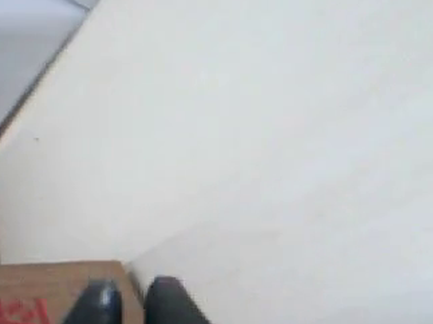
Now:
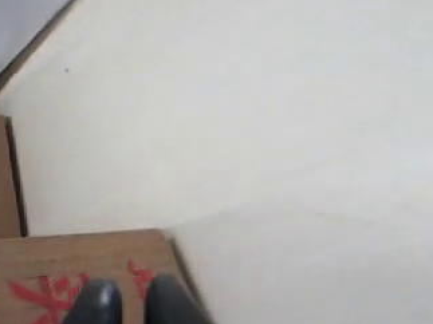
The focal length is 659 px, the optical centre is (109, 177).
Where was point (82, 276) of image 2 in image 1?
[36, 300]
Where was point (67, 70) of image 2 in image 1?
[36, 139]
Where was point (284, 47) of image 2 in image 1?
[211, 88]
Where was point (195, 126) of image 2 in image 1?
[143, 171]
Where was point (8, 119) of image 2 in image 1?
out of view
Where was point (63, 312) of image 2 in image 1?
out of view
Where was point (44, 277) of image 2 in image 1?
out of view
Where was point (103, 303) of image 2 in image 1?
on the gripper
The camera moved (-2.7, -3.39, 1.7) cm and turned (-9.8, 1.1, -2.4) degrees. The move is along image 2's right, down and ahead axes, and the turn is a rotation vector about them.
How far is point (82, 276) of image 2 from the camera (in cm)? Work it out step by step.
Match in image 1: (36, 300)
Lens distortion: small
With the camera's turn undone = (36, 300) rotated by (9.8, -1.1, 2.4) degrees = (22, 183)
Disparity in y = 183 − 276 = -93 px
Pixels from centre = 183 − 177 = 6 px
Depth = (focal length × move down − pixels from centre × move ahead) / disparity = (659 × (-3.39) − 6 × 1.7) / (-93) = (-2234.01 − 10.2) / (-93) = -2244.21 / (-93) = 24.1 cm
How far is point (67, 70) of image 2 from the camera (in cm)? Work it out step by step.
Match in image 1: (36, 139)
Lens distortion: small
With the camera's turn undone = (36, 139) rotated by (9.8, -1.1, 2.4) degrees = (25, 20)
Disparity in y = 20 − 70 = -50 px
Pixels from centre = 20 − 177 = -157 px
Depth = (focal length × move down − pixels from centre × move ahead) / disparity = (659 × (-3.39) − (-157) × 1.7) / (-50) = (-2234.01 − (-266.9)) / (-50) = -1967.11 / (-50) = 39.3 cm
